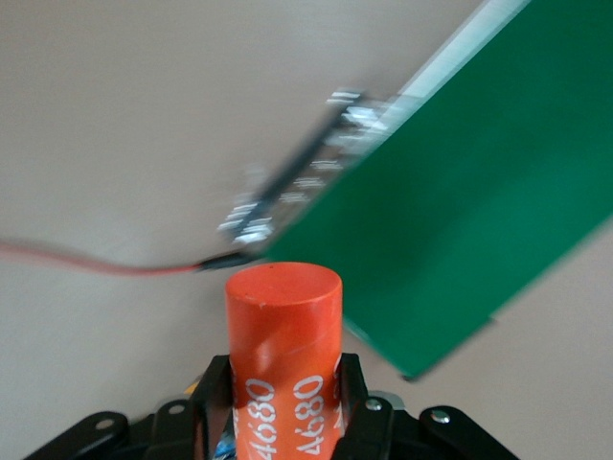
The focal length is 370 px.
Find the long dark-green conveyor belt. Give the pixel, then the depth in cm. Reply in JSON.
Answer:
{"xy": [460, 220], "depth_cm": 23.2}

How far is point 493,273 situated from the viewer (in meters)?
0.243

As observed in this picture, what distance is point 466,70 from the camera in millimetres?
204

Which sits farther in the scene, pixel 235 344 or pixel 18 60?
pixel 18 60

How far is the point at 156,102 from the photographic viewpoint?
0.882ft

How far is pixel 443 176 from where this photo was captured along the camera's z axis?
0.223 meters

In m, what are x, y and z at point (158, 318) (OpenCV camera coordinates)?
(-0.135, 0.075, 0.330)

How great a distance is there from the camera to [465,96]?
209 millimetres

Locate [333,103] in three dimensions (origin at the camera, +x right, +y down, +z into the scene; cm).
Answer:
(1.8, -9.6, 27.2)

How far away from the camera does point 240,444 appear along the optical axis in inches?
5.81

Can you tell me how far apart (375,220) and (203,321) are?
190 millimetres

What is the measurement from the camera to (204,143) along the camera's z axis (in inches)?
11.02

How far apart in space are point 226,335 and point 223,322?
14mm

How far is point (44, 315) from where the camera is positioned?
1.068ft

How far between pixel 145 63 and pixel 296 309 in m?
0.227

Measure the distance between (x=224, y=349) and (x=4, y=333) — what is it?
19.7 centimetres

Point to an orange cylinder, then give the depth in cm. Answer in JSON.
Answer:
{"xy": [283, 321], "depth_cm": 12.6}

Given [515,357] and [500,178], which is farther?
[515,357]

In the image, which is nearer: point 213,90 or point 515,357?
point 213,90
